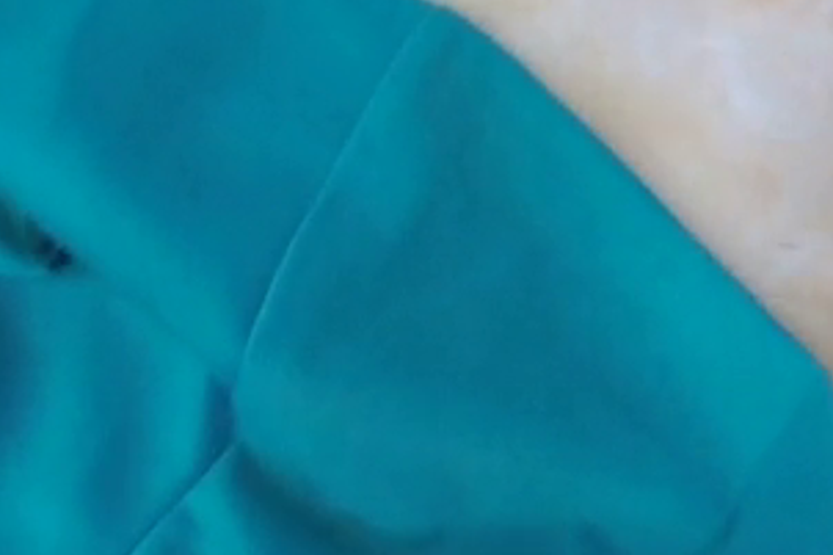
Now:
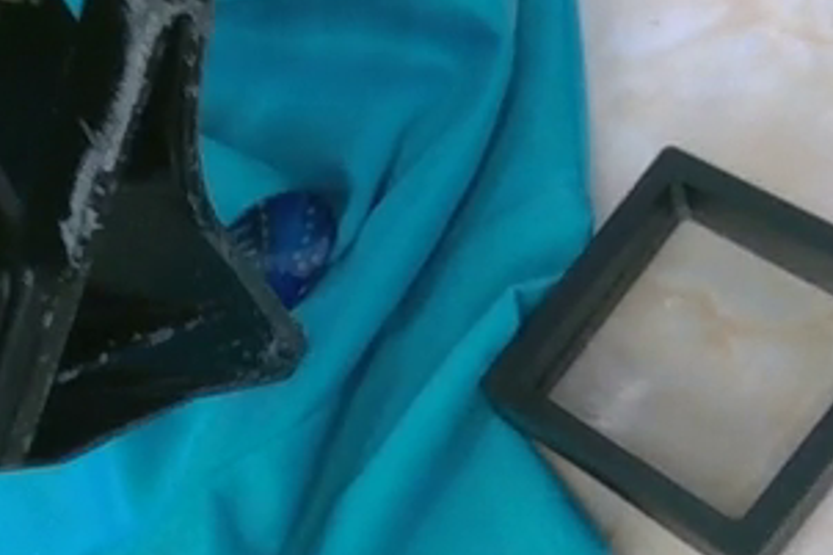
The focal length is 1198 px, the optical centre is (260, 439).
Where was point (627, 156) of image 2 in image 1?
out of view
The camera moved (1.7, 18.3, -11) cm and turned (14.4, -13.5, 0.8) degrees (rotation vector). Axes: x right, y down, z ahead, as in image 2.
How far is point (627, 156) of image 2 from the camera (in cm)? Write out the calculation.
Same point in image 1: out of view, so can't triangulate
Depth by eye ≈ 28.8 cm
